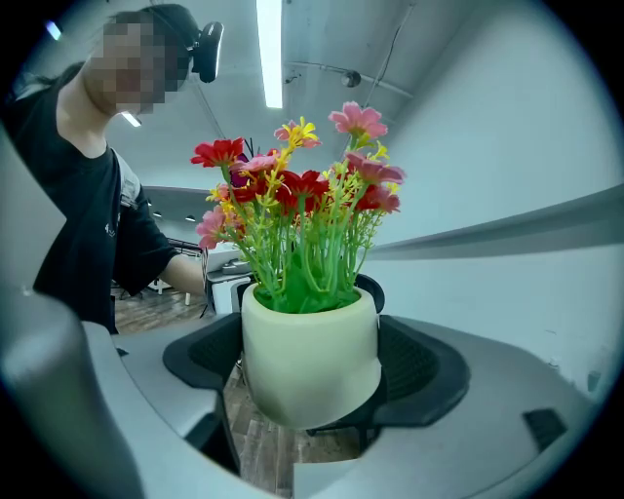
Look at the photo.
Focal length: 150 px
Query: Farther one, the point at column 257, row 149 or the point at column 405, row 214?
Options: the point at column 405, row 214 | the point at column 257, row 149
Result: the point at column 257, row 149
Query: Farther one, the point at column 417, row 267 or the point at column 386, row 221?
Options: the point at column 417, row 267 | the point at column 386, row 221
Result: the point at column 386, row 221
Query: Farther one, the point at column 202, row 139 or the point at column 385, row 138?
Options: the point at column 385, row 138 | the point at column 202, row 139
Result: the point at column 202, row 139
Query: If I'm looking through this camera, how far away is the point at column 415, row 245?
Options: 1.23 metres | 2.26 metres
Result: 1.23 metres
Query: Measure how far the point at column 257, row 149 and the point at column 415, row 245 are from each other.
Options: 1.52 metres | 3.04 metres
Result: 3.04 metres
